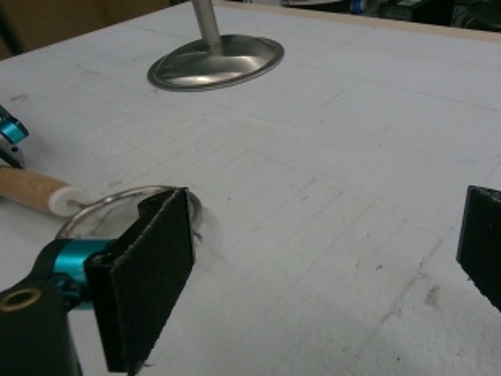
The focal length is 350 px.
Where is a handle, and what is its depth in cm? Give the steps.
Pixel: (26, 188)
Edge pixels: (19, 202), (29, 171)
Apparent size = sqrt((29 - 19)^2 + (202 - 171)^2) = 33 px
True size ≈ 2.0 cm
Depth = focal length * true size / apparent size = 350 * 2.0 / 33 = 21.2 cm
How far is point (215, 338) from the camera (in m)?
0.143
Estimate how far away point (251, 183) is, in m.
0.217
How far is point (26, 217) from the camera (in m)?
0.216
